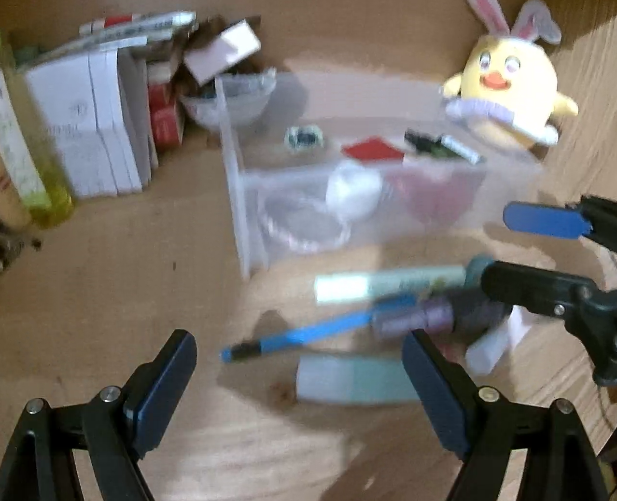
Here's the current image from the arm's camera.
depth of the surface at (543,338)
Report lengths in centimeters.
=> It's roughly 17.2 cm from the lens.
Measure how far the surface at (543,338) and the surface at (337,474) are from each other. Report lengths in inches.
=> Straight line: 7.3 in.
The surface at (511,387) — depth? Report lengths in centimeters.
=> I'd estimate 14.9 cm.
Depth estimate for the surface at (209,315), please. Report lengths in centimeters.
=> It's about 16.9 cm away.
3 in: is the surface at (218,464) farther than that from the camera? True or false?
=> true
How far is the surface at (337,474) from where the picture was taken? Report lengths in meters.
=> It's 0.117 m away.
